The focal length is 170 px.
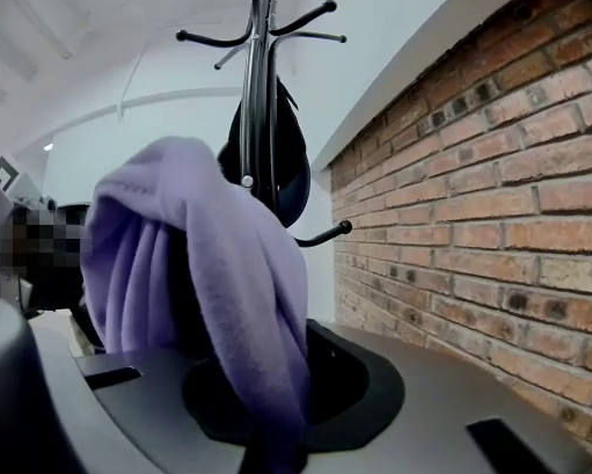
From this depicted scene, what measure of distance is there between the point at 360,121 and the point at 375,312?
69.3 centimetres

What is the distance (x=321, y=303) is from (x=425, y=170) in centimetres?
86.6

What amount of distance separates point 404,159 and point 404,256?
0.955 feet

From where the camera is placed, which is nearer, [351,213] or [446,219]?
[446,219]

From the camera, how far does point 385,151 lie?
1.736 feet

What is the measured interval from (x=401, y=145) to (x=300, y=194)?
0.447 m

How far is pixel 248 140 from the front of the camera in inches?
7.41

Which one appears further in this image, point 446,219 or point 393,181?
point 393,181

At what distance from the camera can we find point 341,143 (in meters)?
0.670

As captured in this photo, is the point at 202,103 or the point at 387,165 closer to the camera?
the point at 387,165

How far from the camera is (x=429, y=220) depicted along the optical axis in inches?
15.20

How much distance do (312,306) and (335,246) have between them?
385 millimetres

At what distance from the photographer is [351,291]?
79.5 centimetres

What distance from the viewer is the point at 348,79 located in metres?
0.432

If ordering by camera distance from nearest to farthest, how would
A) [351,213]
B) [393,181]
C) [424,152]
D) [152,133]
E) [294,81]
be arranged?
[424,152] → [393,181] → [351,213] → [152,133] → [294,81]

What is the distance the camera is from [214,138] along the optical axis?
40.42 inches

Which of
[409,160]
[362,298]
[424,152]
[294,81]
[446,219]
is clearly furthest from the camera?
[294,81]

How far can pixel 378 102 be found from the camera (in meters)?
0.411

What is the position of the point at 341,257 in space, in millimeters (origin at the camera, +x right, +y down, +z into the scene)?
(241, 111, 912)

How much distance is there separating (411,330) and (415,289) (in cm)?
12.8

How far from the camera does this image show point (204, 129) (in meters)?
1.012

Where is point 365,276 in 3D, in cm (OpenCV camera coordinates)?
(28.5, 16.2, 68.1)

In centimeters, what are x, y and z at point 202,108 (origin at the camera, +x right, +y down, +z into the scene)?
(-68.0, -93.4, 100.6)
